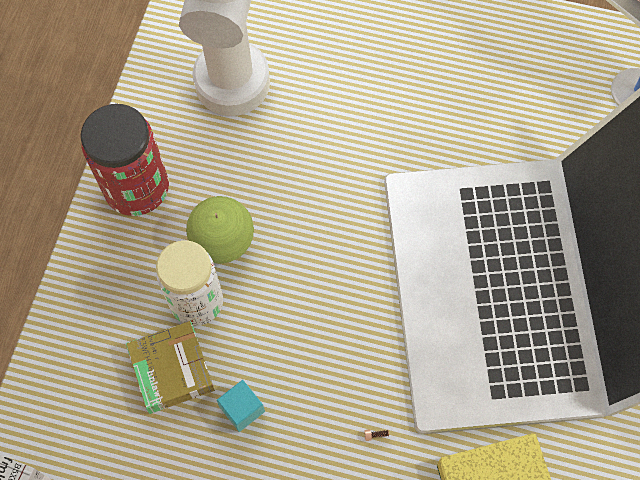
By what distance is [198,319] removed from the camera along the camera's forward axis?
1.216 metres

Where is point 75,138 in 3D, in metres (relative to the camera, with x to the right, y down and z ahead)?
(-0.520, -0.216, 2.248)

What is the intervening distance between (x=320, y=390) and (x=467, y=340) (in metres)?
0.179

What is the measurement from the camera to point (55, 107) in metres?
2.278

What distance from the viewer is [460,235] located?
4.159 ft

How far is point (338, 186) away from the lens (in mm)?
1308

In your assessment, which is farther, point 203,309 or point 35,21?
point 35,21

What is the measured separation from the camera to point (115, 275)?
49.91 inches

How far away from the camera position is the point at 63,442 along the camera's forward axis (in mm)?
1193

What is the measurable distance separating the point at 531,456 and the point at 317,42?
1.958 ft

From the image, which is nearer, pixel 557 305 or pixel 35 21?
pixel 557 305

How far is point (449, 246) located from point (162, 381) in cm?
37.2

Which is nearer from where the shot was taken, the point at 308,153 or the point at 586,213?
the point at 586,213

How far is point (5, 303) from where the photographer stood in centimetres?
211.0

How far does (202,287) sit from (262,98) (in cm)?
30.8

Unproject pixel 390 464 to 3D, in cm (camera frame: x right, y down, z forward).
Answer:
(7.8, 25.0, 117.8)

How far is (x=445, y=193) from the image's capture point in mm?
1289
